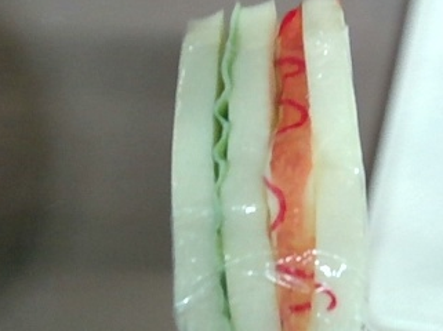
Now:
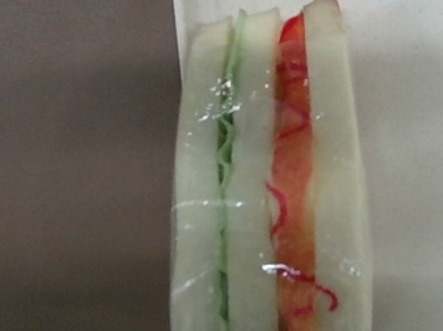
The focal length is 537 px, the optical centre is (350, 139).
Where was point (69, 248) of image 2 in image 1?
hidden
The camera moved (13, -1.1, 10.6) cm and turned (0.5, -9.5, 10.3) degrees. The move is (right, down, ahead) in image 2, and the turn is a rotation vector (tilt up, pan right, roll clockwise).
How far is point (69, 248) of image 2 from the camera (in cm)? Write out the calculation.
Match in image 1: hidden, so can't triangulate
Depth by eye ≈ 22.5 cm
